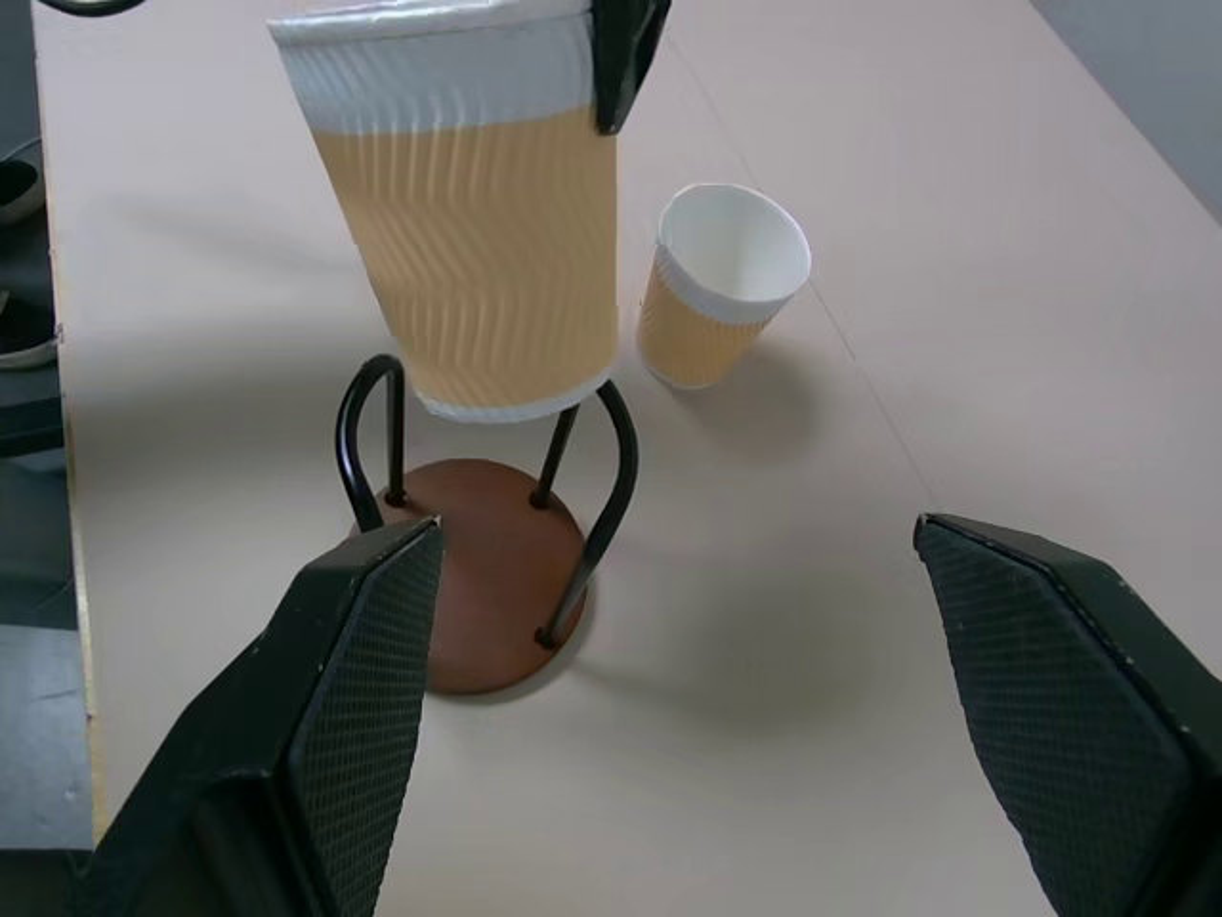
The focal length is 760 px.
Can u tell how long the cup at (732, 258) is

~3.8 in

Estimate how far from the lens the cup at (732, 258) is.

~14.4 in

1 in: is the cup at (732, 258) wider than that?

Yes

